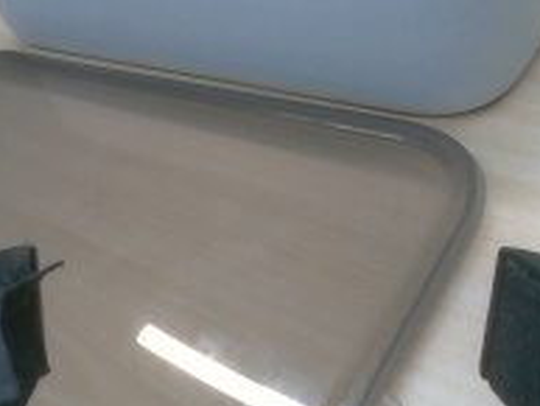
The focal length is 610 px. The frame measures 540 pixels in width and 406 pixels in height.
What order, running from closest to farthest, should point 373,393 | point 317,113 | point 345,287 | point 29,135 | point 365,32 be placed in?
point 373,393 → point 345,287 → point 365,32 → point 317,113 → point 29,135

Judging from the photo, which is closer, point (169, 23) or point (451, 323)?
point (451, 323)

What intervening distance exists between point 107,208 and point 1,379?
17.3 cm

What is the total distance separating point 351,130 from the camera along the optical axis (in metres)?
0.24

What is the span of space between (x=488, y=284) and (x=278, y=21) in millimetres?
122

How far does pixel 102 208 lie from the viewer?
0.24m

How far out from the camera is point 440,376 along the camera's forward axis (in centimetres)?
16.7

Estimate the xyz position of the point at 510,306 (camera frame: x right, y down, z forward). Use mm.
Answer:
(36, 16, 94)

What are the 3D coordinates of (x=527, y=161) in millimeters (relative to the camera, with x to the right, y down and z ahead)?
(84, -14, 212)

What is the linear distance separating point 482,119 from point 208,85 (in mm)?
121

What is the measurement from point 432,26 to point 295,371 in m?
0.12

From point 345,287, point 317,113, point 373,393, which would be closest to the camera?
point 373,393

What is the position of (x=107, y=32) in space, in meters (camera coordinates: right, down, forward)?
(-0.082, -0.086, 0.304)

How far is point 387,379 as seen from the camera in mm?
170

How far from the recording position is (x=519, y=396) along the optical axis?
0.09m

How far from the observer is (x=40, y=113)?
0.30 m

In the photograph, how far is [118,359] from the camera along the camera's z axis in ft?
0.63

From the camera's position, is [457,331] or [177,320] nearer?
[457,331]

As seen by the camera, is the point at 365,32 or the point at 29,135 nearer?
the point at 365,32

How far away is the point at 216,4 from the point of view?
24.8 centimetres

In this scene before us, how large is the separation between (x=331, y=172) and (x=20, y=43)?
23.7 centimetres

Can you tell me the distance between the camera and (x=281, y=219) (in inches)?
8.59
